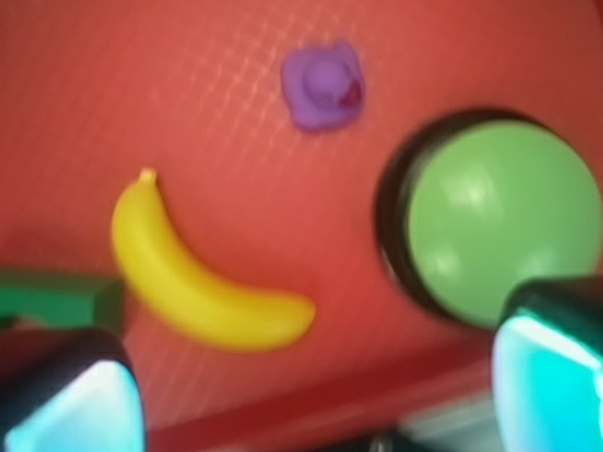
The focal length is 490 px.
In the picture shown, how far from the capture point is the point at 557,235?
0.166 meters

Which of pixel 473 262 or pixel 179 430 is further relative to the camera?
pixel 179 430

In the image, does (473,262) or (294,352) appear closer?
(473,262)

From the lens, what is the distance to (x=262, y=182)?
201 mm

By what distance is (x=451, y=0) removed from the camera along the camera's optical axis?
19.2 centimetres

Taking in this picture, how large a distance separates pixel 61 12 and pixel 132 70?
0.040 metres

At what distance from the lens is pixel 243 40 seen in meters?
0.196

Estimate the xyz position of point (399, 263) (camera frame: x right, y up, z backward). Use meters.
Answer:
(0.036, -0.014, -0.182)

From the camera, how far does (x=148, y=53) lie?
0.647ft

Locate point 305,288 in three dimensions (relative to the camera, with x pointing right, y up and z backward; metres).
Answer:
(0.001, -0.026, -0.206)

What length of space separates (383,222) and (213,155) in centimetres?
7.4

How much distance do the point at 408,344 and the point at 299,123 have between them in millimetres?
103

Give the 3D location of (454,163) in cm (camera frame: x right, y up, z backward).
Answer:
(5.3, 2.1, -16.5)

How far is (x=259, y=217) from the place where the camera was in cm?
20.3

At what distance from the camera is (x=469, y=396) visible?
19.5 centimetres

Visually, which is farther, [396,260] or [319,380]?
[319,380]

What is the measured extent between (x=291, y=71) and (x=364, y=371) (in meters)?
0.125

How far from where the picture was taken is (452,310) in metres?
0.174

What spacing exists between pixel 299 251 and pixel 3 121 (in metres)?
0.136

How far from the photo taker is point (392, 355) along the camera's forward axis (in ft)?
0.681

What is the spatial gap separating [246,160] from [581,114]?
14.3 cm
